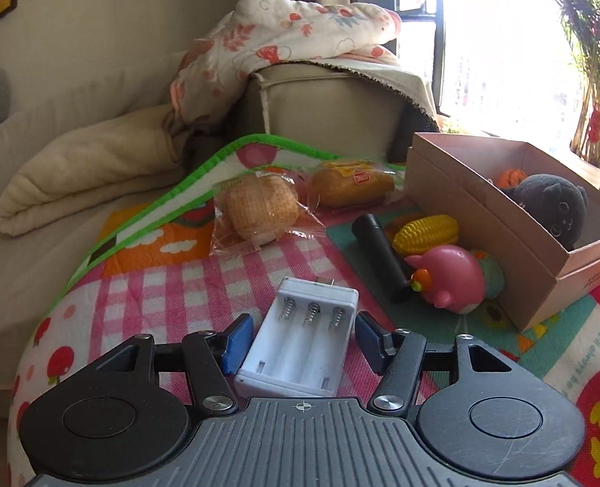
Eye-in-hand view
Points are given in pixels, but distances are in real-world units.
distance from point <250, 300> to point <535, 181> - 27 centimetres
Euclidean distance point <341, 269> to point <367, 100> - 24 centimetres
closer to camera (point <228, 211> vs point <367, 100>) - point <228, 211>
